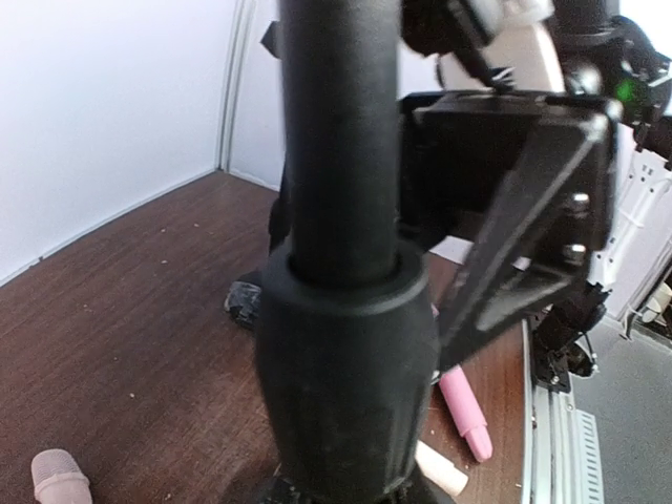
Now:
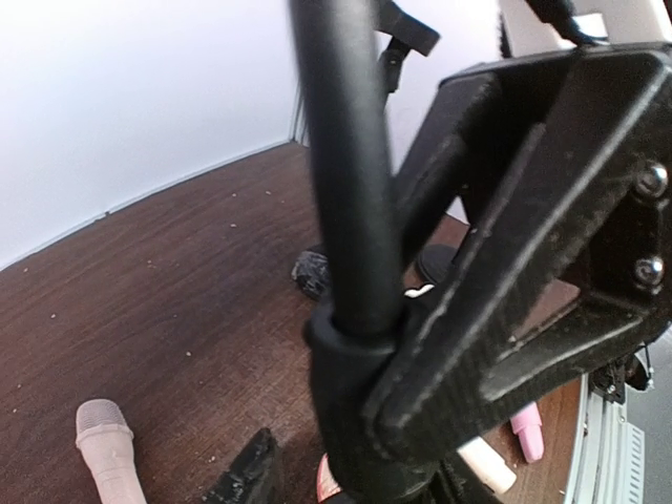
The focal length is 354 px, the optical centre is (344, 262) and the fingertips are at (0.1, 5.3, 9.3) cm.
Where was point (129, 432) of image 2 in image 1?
[84, 478]
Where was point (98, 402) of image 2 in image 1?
[50, 453]
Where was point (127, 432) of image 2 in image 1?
[82, 478]
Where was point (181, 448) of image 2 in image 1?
[136, 490]
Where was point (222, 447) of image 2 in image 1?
[175, 484]
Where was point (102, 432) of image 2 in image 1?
[58, 481]
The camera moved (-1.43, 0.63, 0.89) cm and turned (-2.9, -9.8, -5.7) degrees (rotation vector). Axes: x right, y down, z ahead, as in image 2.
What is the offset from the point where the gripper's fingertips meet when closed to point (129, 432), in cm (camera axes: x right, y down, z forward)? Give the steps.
Same point in image 1: (84, 478)
Lens distortion: too large to triangulate
Depth by eye ≈ 22.7 cm
Right of the camera ≈ -17.4 cm
Down from the camera ≈ 13.7 cm
Offset = (right, down, depth) - fingertips = (-17.4, 13.7, 22.7) - (0.1, 5.3, 9.3) = (-17.5, 8.4, 13.4) cm
Between the fingers? no
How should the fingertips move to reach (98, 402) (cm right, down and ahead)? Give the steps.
Same point in image 1: (50, 453)
Lens distortion: too large to triangulate
Depth by eye ≈ 22.2 cm
Right of the camera ≈ -19.9 cm
Down from the camera ≈ 11.3 cm
Offset = (right, down, depth) - fingertips = (-19.9, 11.3, 22.2) - (0.1, 5.3, 9.3) = (-20.0, 6.0, 12.9) cm
Between the fingers? no
